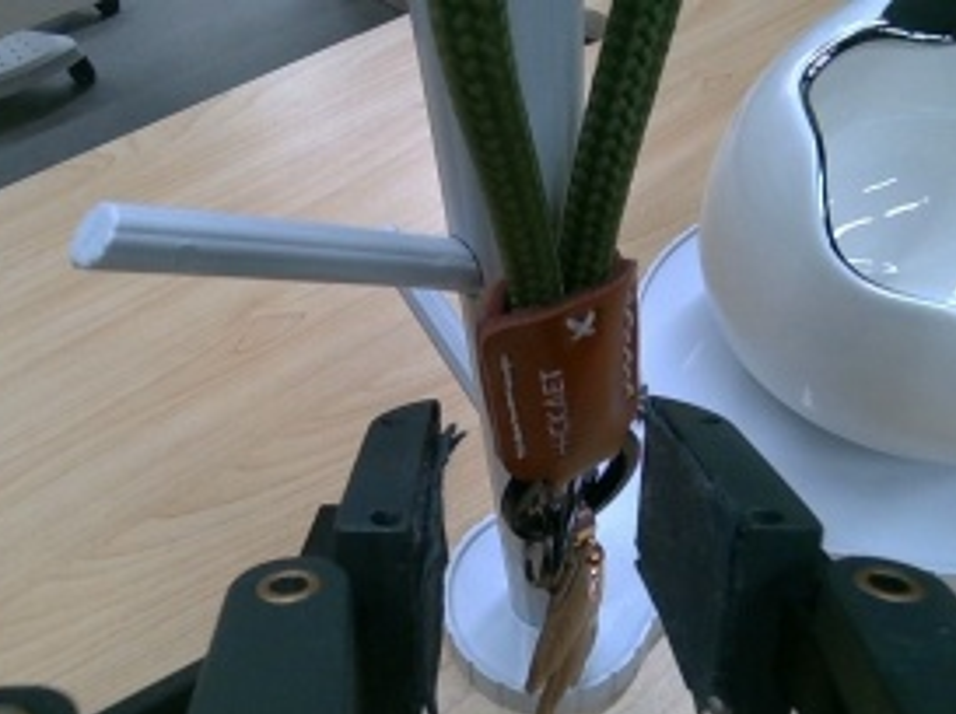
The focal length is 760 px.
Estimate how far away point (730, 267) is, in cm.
20.3
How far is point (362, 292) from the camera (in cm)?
31.0
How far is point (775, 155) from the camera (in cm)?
18.1
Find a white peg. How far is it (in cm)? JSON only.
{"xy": [267, 246], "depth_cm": 8.3}
